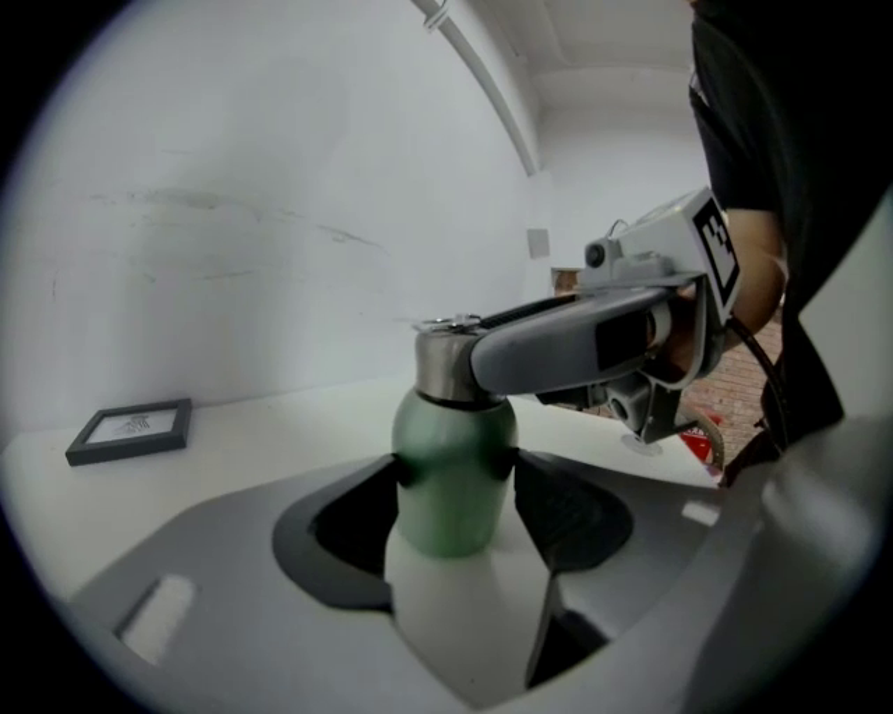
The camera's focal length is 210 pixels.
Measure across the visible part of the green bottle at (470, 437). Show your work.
Real span ≈ 6.5 cm
Edges: (392, 437), (516, 437)
Apparent span = 516 − 392 = 124 px
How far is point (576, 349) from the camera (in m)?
0.063
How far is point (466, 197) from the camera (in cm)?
63.6
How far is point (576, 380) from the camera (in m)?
0.065
